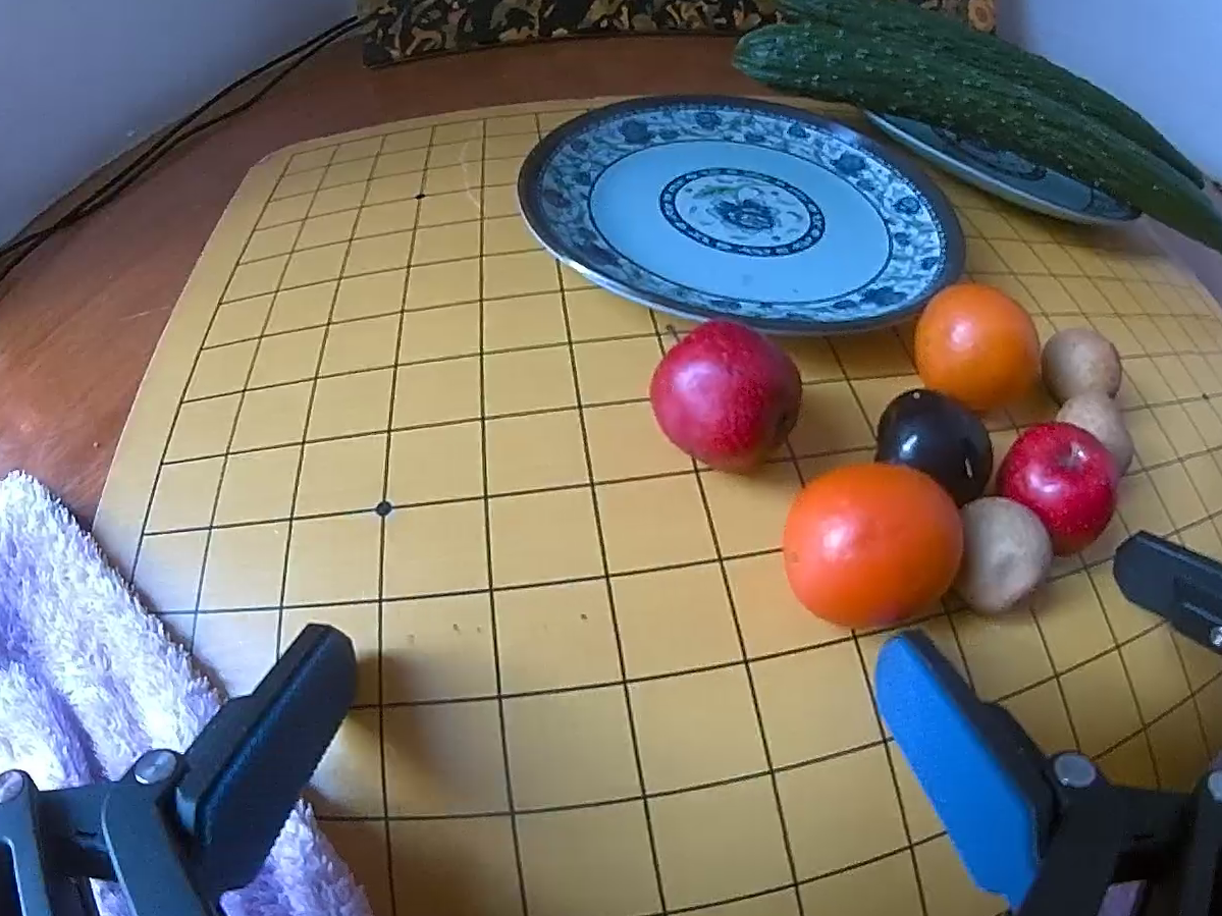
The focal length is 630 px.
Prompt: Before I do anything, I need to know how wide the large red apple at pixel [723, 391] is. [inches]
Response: 1.2

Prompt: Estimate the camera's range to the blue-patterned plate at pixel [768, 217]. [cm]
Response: 19.7

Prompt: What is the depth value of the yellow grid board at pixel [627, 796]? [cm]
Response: 10.0

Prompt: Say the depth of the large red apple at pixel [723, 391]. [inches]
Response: 4.7

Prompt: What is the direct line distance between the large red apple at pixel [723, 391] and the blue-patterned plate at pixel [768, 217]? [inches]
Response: 4.2

